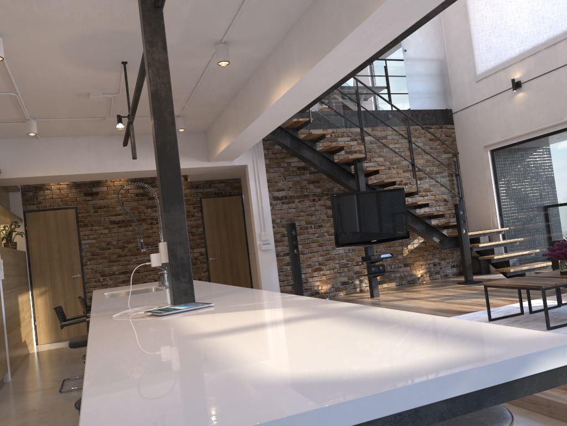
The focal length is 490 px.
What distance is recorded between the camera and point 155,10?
7.68ft

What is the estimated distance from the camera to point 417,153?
7.30m

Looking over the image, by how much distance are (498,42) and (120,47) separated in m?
6.14

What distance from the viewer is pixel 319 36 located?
3.58 meters

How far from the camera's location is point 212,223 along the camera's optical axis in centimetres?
886

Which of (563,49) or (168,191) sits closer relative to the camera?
(168,191)

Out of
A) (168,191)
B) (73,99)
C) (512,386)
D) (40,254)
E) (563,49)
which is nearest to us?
(512,386)

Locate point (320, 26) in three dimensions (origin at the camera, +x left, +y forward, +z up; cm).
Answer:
(-27, 354, 140)

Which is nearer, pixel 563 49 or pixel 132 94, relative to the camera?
pixel 132 94

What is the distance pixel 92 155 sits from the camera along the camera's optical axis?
21.6 feet

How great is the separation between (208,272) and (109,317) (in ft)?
22.1

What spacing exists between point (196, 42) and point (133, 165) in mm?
3077

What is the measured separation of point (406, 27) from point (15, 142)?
206 inches

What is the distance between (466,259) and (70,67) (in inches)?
229

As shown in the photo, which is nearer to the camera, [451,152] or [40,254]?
[40,254]

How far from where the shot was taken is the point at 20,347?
20.6 ft

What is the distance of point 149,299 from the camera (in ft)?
9.11

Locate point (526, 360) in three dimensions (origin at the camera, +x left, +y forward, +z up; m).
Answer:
(-0.39, 0.79, -0.23)

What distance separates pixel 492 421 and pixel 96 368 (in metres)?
0.96

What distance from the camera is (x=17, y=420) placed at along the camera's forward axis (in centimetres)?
385

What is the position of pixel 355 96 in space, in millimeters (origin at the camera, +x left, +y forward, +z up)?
(-1021, 6991, 1759)

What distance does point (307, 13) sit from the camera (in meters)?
3.72

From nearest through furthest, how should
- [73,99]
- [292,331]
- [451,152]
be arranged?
[292,331] < [73,99] < [451,152]
